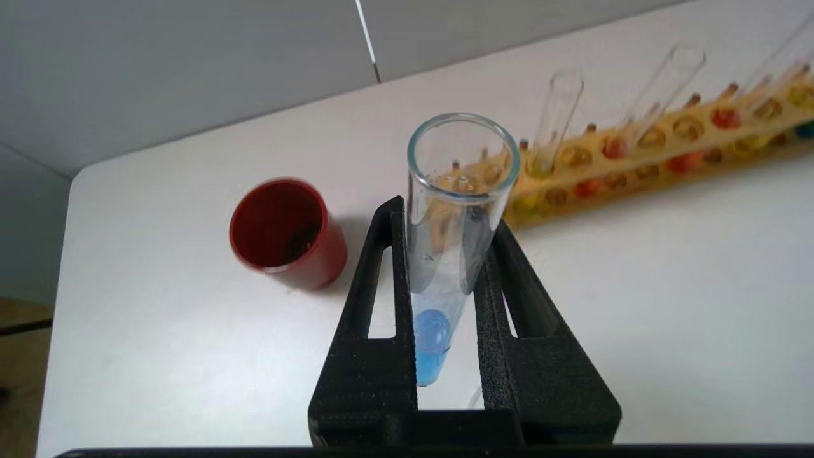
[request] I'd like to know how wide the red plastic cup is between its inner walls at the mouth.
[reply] 8cm
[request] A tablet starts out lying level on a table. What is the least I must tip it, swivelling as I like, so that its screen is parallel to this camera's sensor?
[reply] 24 deg
